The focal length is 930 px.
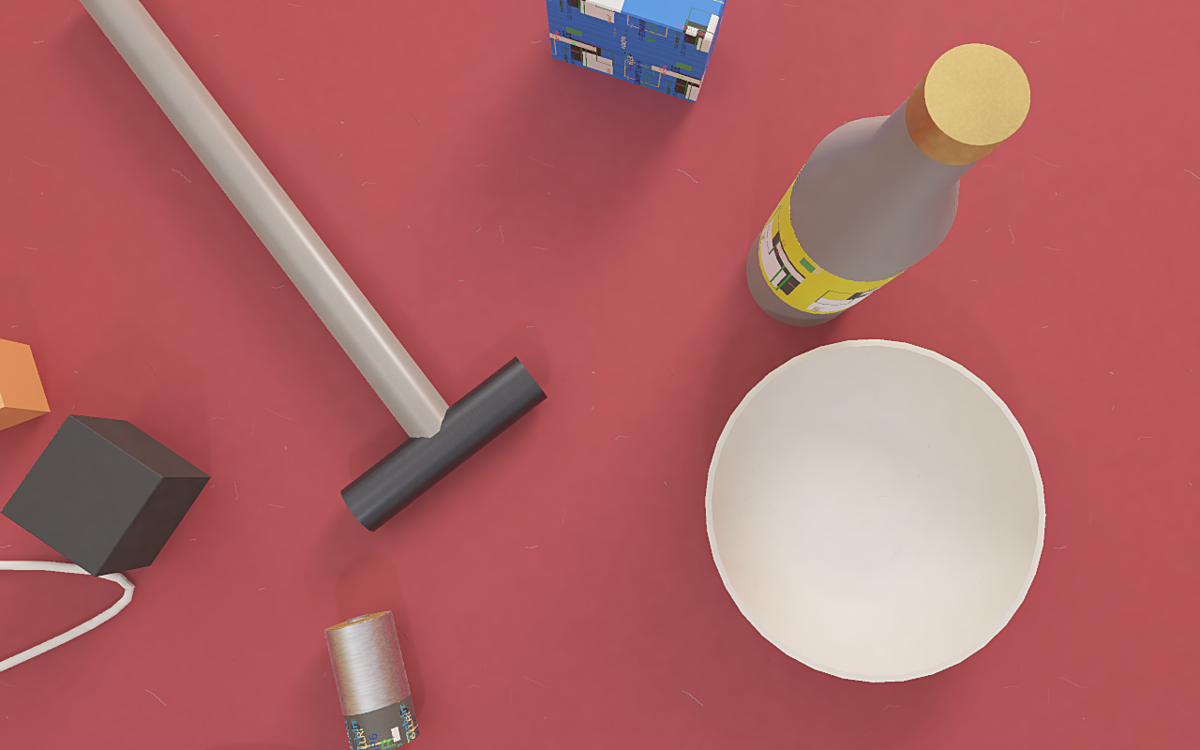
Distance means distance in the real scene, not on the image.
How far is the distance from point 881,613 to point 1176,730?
16.1 cm

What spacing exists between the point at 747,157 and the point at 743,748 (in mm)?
306

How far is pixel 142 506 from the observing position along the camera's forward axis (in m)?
0.428

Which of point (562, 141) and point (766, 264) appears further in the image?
point (562, 141)

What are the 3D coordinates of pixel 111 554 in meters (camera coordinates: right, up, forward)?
(-0.224, -0.082, 0.427)

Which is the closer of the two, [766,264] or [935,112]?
[935,112]

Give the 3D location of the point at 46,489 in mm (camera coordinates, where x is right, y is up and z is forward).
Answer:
(-255, -53, 429)

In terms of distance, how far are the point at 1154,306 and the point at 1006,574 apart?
170 millimetres

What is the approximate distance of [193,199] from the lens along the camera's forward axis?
0.499 m

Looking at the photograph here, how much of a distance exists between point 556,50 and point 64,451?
0.312 meters

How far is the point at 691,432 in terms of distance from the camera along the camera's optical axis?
0.485 metres

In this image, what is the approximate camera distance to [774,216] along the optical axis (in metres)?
0.417

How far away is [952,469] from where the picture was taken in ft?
1.552

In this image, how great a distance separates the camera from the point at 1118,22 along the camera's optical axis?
508 mm

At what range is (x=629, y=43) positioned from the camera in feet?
1.509

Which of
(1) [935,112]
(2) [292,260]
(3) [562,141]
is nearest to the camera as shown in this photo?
(1) [935,112]

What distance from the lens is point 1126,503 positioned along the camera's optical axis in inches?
18.93
